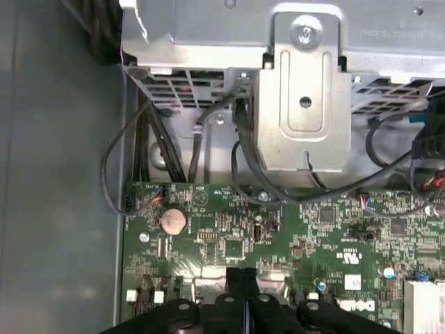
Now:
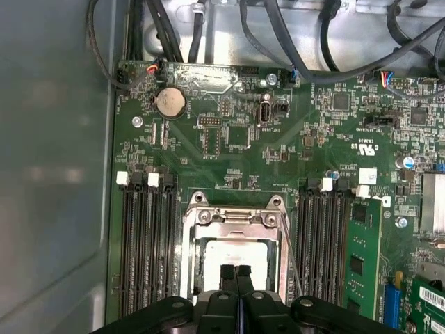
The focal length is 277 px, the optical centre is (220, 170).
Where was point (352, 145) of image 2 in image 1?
[338, 255]
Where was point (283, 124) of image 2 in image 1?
[274, 237]
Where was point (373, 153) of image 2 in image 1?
[356, 261]
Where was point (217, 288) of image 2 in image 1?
out of view
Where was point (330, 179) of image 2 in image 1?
[316, 294]
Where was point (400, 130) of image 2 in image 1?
[382, 239]
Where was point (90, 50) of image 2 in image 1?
[103, 195]
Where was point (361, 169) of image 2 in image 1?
[346, 276]
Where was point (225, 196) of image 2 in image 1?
hidden
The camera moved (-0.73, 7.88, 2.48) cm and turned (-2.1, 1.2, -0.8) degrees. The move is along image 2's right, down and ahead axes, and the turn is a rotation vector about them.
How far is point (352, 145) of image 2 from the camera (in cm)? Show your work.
In image 1: (338, 255)
Lens distortion: small
With the camera's turn undone = (338, 255) rotated by (2.1, -1.2, 0.8) degrees = (329, 245)
Disparity in y = 245 - 145 = 100 px
Pixels from centre = 245 - 170 = 75 px
Depth = (focal length · move down - pixels from centre · move ahead) / disparity = (277 · 7.88 - 75 · 2.48) / 100 = (2182.76 - 186) / 100 = 1996.76 / 100 = 20.0 cm
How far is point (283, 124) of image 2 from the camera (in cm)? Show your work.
In image 1: (274, 237)
Lens distortion: small
With the camera's turn undone = (274, 237) rotated by (2.1, -1.2, 0.8) degrees = (267, 227)
Disparity in y = 227 - 124 = 103 px
Pixels from centre = 227 - 170 = 57 px
Depth = (focal length · move down - pixels from centre · move ahead) / disparity = (277 · 7.88 - 57 · 2.48) / 103 = (2182.76 - 141.36) / 103 = 2041.4 / 103 = 19.8 cm
